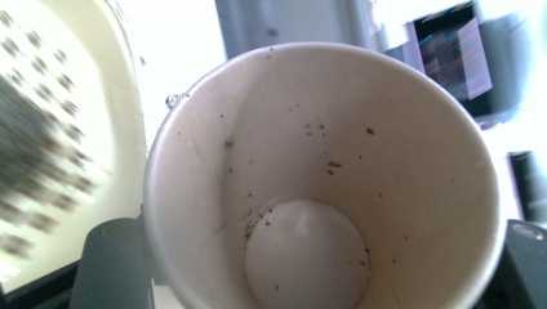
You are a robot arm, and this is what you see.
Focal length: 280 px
I'm trying to figure out if pixel x=487, y=151 or pixel x=545, y=140 is closer to the camera. Which?
Options: pixel x=487, y=151 | pixel x=545, y=140
pixel x=487, y=151
Q: distance between pixel x=176, y=89 and pixel x=85, y=88?
Options: 186 mm | 101 mm
186 mm
How far from the camera would you say pixel x=534, y=180 is?
Options: 796 mm | 1661 mm
1661 mm
